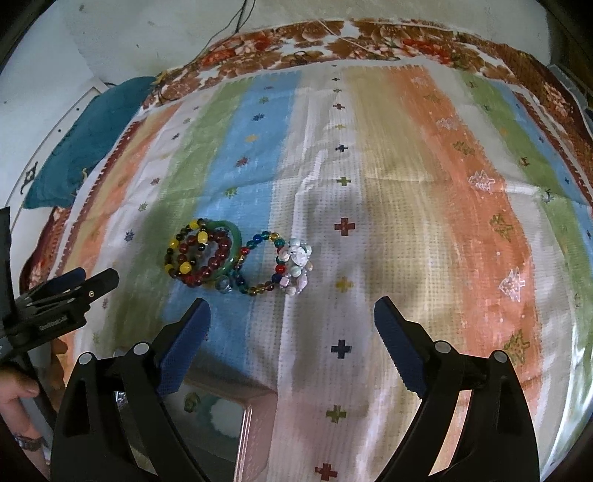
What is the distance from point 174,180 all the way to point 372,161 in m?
0.308

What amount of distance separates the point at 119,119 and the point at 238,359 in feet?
2.845

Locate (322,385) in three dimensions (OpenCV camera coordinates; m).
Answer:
(0.022, 0.117, 0.160)

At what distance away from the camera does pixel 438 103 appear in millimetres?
300

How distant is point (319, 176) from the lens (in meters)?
0.258

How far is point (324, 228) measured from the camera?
227mm

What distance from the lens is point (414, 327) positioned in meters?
0.082

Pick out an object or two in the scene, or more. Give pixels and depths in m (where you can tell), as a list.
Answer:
- striped cloth (370, 208): 0.224 m
- open metal box (222, 411): 0.155 m
- multicoloured bracelet (259, 263)
- small ring (223, 285)
- green bangle (235, 236)

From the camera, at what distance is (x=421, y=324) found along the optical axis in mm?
166

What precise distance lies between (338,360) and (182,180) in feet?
1.105

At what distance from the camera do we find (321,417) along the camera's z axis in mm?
145

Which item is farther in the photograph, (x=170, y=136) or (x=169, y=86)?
(x=169, y=86)

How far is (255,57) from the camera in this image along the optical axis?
529mm

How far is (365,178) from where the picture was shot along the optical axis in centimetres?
24.2

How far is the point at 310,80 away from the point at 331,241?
15.05 inches

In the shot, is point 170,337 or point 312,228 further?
point 312,228

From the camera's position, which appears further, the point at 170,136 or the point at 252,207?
the point at 170,136

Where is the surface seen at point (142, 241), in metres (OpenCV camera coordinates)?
(-0.230, -0.001, 0.288)
